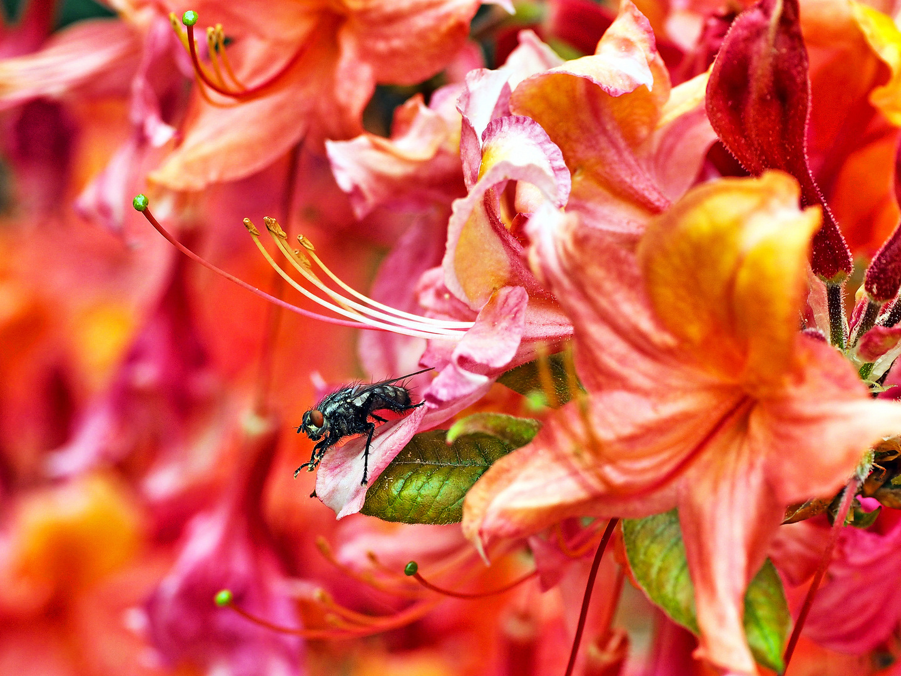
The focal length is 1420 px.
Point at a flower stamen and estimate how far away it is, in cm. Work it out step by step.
Location: (305, 270)
Endpoints: (132, 203), (457, 338)
Size in the image = √((457 - 132)² + (338 - 203)²) = 352 px
Physical size ≈ 3.1 cm
Distance = focal length · physical size / size in the image = 1420 · 3.1 / 352 = 12.5 cm
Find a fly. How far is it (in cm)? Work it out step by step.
Location: (353, 415)
Endpoints: (294, 473), (431, 368)
Size in the image = √((431 - 294)² + (473 - 368)²) = 173 px
Physical size ≈ 1.5 cm
Distance = focal length · physical size / size in the image = 1420 · 1.5 / 173 = 12.3 cm
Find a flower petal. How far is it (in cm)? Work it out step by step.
Location: (739, 275)
Endpoints: (732, 179), (733, 378)
Size in the image = √((733 - 732)² + (378 - 179)²) = 199 px
Physical size ≈ 1.4 cm
Distance = focal length · physical size / size in the image = 1420 · 1.4 / 199 = 10.0 cm
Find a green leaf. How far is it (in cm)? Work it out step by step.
Location: (432, 477)
Endpoints: (364, 513), (501, 440)
Size in the image = √((501 - 364)² + (513 - 440)²) = 155 px
Physical size ≈ 1.3 cm
Distance = focal length · physical size / size in the image = 1420 · 1.3 / 155 = 11.9 cm
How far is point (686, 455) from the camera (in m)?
0.11
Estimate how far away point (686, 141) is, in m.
0.13
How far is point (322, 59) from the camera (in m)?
0.16
